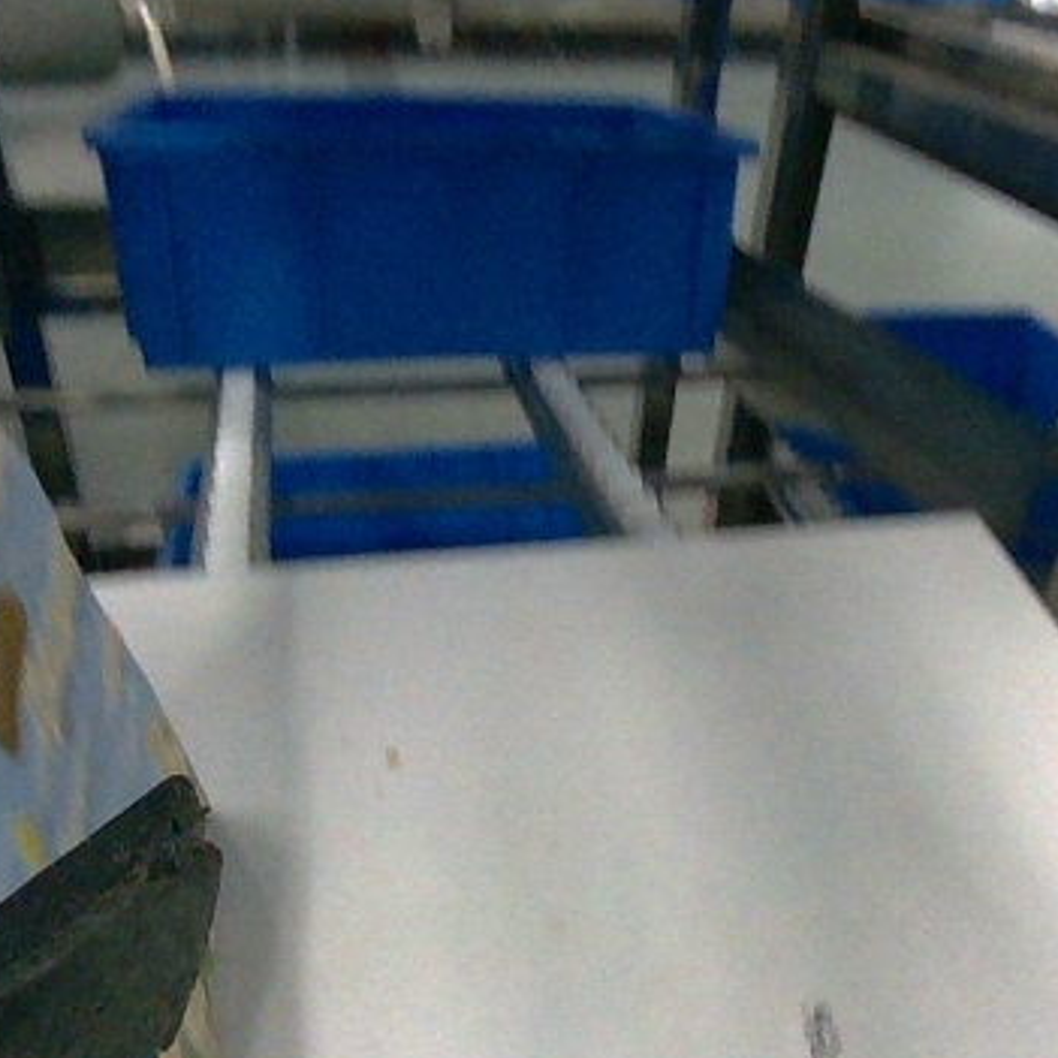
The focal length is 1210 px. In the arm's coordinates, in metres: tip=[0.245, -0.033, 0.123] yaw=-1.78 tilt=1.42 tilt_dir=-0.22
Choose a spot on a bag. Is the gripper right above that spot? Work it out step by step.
Bag: pixel (13, 676)
Where the gripper would land: below the image
Error right in the image ≈ -0.127 m
Error up in the image ≈ 0.113 m
Image right, in the arm's axes = (cos(yaw), sin(yaw)) = (cos(-1.78), sin(-1.78)) = (-0.208, -0.978)
Image up, in the arm's axes = (-sin(yaw), cos(yaw)) = (0.978, -0.208)
Move = error right * image right + error up * image up = -0.127 * (-0.208, -0.978) + 0.113 * (0.978, -0.208) = (0.137, 0.101) m
Target = tip + move = (0.245, -0.033) + (0.137, 0.101) = (0.382, 0.068) m
Distance to move = sqrt(0.137^2 + 0.101^2) = 0.170 m
Lined up (within 0.02 m)? 0.170 >= 0.02, so no
